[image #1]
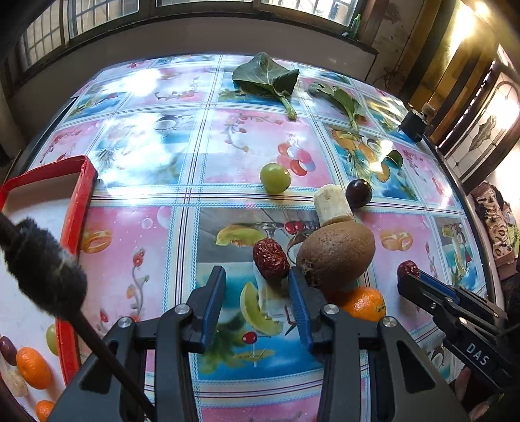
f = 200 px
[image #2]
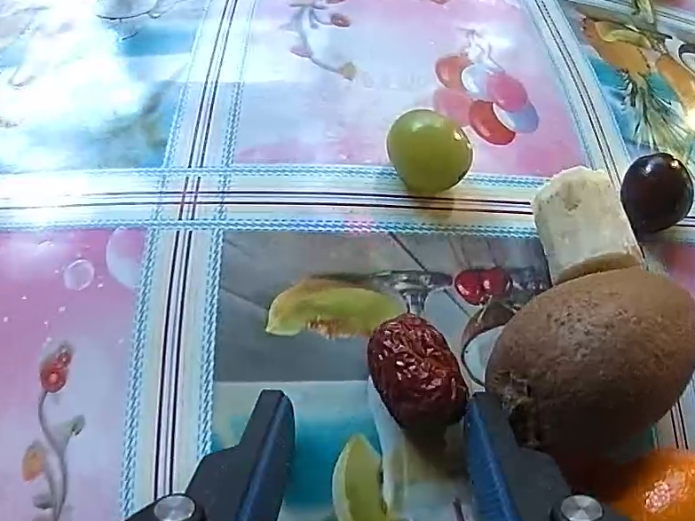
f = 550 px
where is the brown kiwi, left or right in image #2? right
